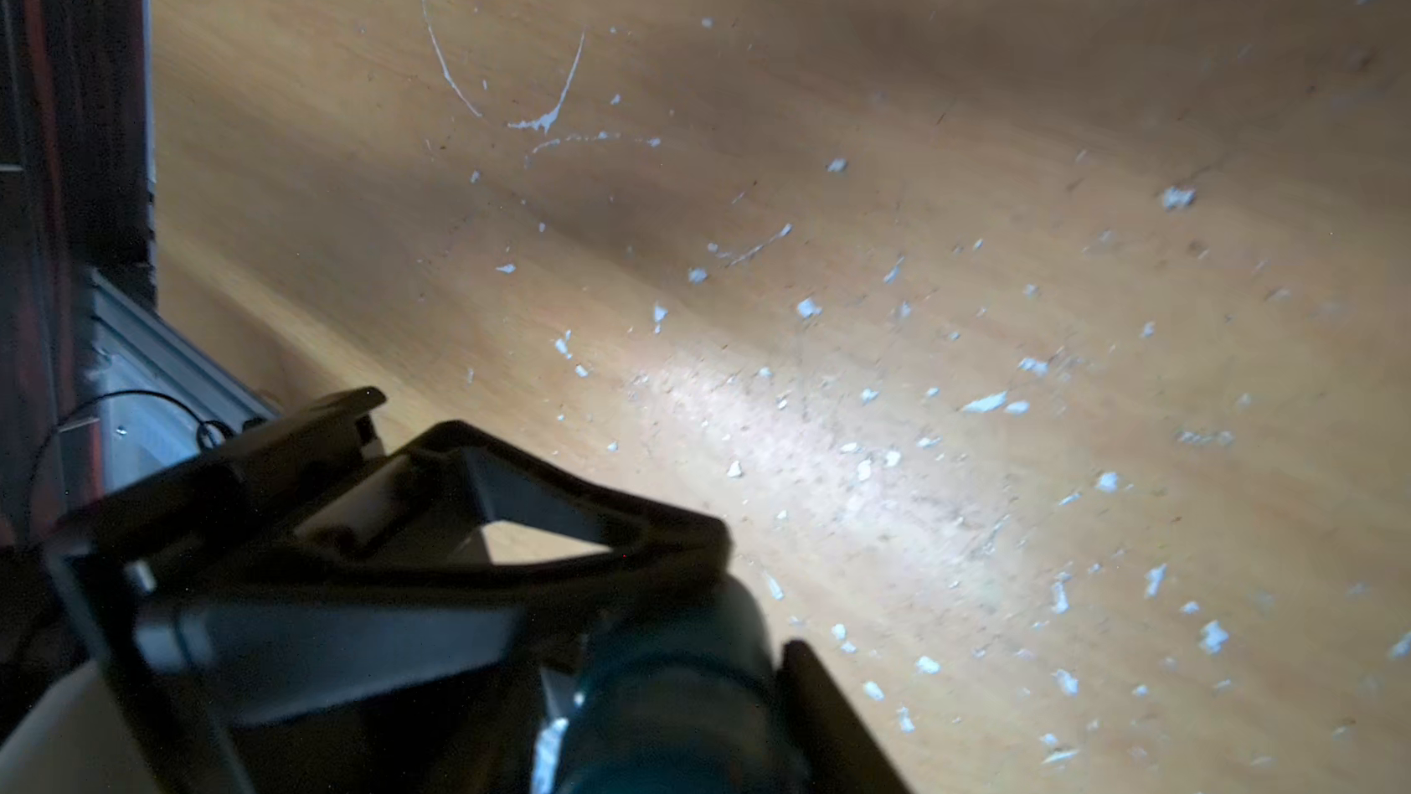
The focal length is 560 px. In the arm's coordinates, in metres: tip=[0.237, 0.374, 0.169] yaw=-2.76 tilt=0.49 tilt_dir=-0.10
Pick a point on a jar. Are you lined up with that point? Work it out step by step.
Jar: pixel (667, 734)
Where the gripper would land: (813, 395)
Gap right in the image ≈ 0.012 m (as if seen from straight overhead; perspective puts the point's pixel left of the landing spot)
Gap up in the image ≈ 0.014 m (as if seen from straight overhead; perspective puts the point's pixel below the landing spot)
Image right, in the arm's axes = (cos(yaw), sin(yaw)) = (cos(-2.76), sin(-2.76)) = (-0.928, -0.372)
Image up, in the arm's axes = (-sin(yaw), cos(yaw)) = (0.372, -0.928)
Move = gap right × image right + gap up × image up = 0.012 × (-0.928, -0.372) + 0.014 × (0.372, -0.928) = (-0.006, -0.017) m
Target = tip + move = (0.237, 0.374) + (-0.006, -0.017) = (0.231, 0.357) m
Distance to move = √((-0.006)² + (-0.017)²) = 0.018 m
Lined up (within 0.02 m)? 0.018 < 0.02, so yes
